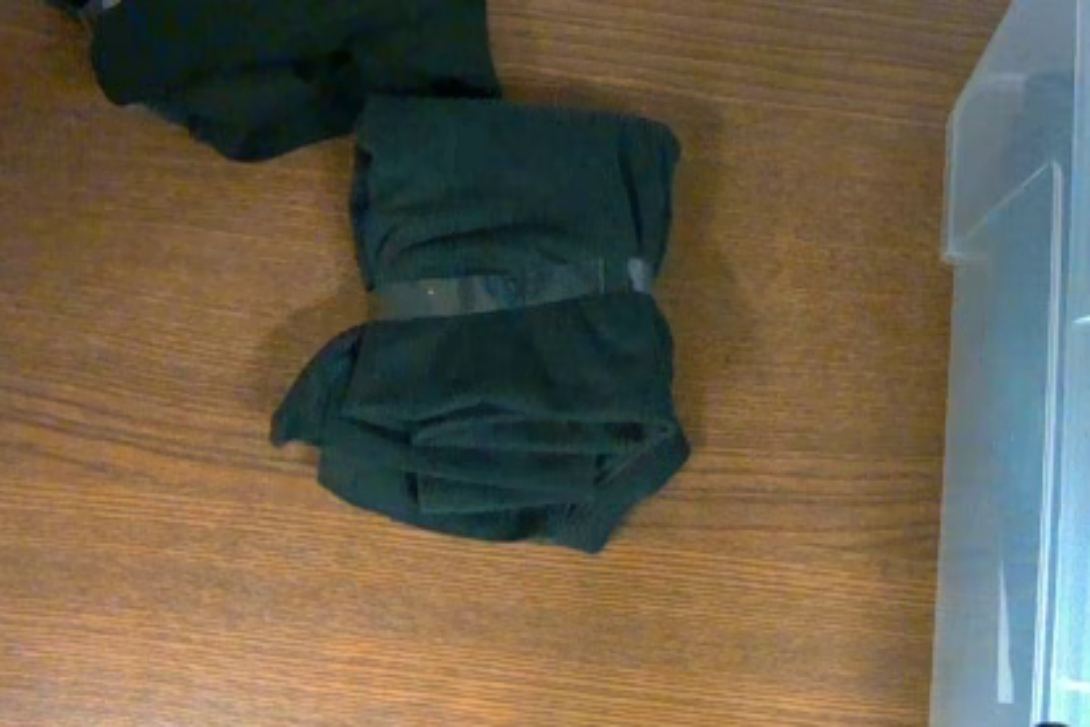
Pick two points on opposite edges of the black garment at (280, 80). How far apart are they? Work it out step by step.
Physical size ≈ 13.6 cm
Endpoints: (98, 80), (495, 80)
Apparent size = 495 - 98 = 397 px
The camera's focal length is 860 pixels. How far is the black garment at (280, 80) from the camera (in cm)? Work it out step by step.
Depth = focal length · physical size / apparent size = 860 · 13.6 / 397 = 29.5 cm
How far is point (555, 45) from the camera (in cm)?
34.1
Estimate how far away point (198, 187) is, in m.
0.33
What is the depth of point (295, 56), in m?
0.29
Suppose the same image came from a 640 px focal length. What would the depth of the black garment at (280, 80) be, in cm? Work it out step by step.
Depth = focal length · physical size / apparent size = 640 · 13.6 / 397 = 21.9 cm
